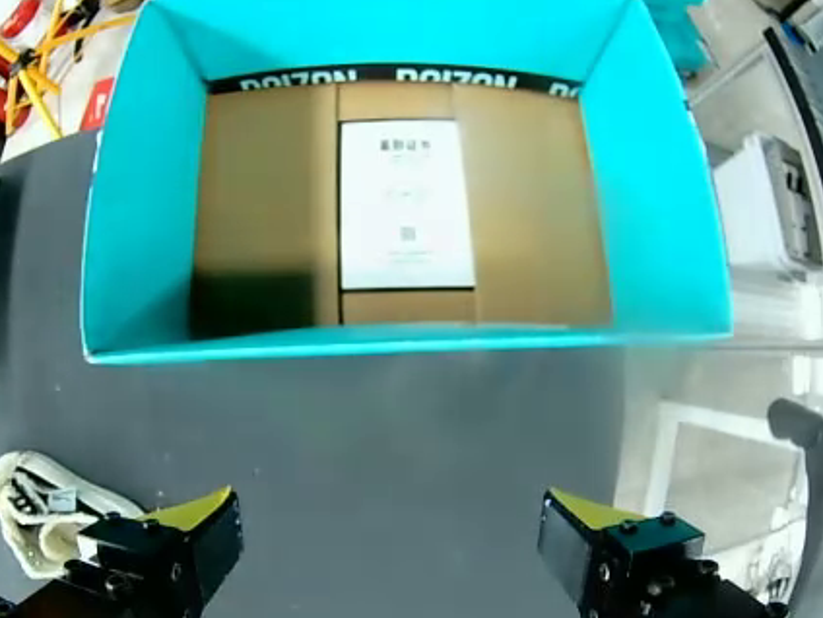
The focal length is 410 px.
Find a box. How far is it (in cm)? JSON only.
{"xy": [505, 30], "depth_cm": 26.1}
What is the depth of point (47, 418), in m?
0.35
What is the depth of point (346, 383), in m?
0.35
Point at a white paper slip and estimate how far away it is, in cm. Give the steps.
Location: (402, 179)
Endpoints: (340, 205), (466, 205)
Span in the image = 466 - 340 = 126 px
True span ≈ 11.2 cm
Distance = focal length · true span / span in the image = 410 · 11.2 / 126 = 36.4 cm
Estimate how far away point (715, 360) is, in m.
0.39
